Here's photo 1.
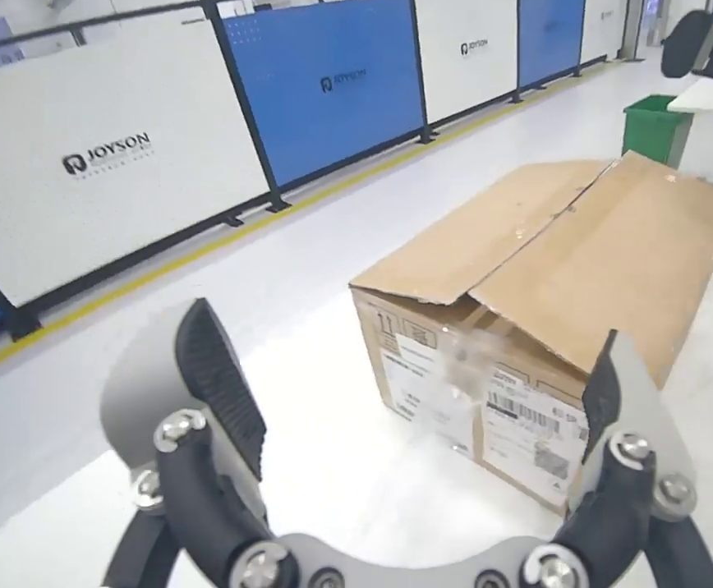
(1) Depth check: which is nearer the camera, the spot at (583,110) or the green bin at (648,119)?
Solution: The green bin at (648,119).
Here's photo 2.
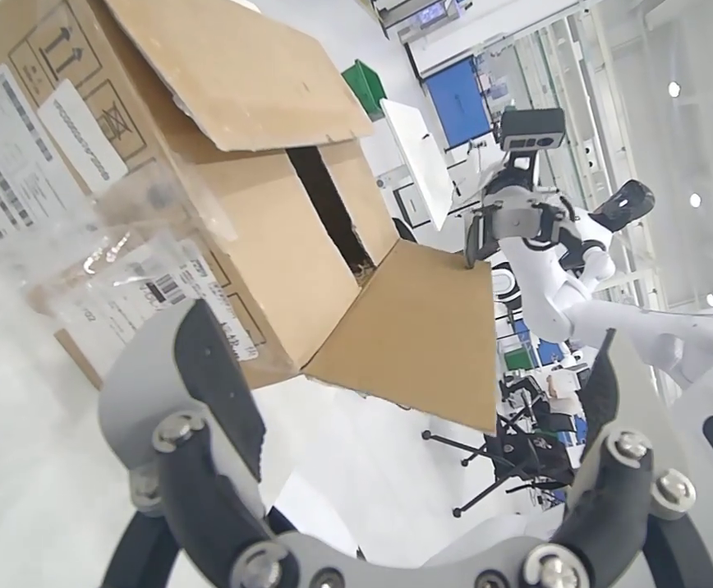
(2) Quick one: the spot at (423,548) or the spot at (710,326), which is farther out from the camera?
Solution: The spot at (423,548).
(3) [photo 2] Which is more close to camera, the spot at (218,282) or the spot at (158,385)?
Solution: The spot at (158,385).
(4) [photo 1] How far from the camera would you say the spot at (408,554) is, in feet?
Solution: 1 ft.
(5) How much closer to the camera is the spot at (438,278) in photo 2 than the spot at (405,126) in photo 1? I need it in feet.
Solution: 8 ft.
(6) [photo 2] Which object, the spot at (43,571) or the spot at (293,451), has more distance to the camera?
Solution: The spot at (293,451).
